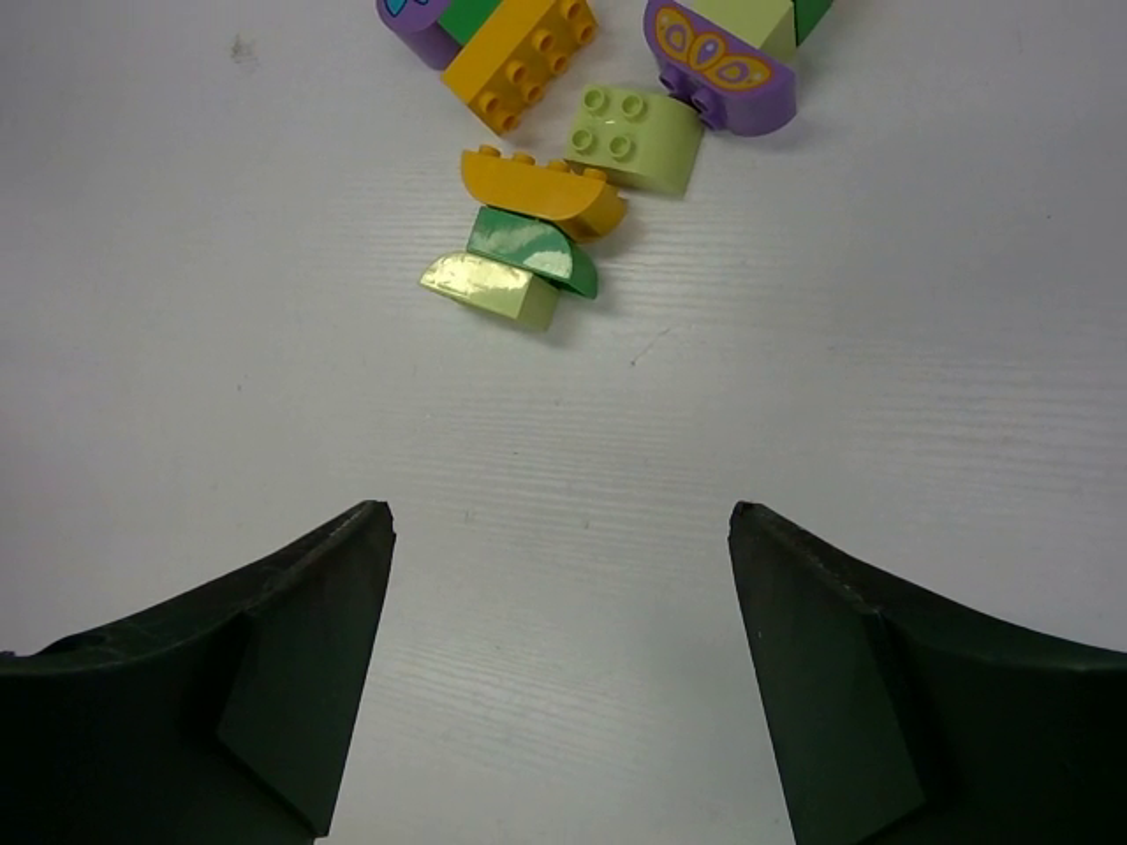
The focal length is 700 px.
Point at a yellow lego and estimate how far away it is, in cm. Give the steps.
Position in the image: (581, 203)
Edges: (461, 174), (623, 214)
Span in the image = sqrt((623 - 461)**2 + (214 - 174)**2) = 167 px
Actual span ~ 6.6 cm
Distance = focal length * actual span / span in the image = 700 * 6.6 / 167 = 27.7 cm
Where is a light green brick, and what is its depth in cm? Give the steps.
Position in the image: (640, 136)
Edges: (575, 123), (696, 154)
Span in the image = sqrt((696 - 575)**2 + (154 - 123)**2) = 125 px
Actual span ~ 4.9 cm
Distance = focal length * actual span / span in the image = 700 * 4.9 / 125 = 27.4 cm
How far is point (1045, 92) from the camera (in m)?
0.23
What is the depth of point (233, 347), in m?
0.35
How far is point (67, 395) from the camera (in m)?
0.39
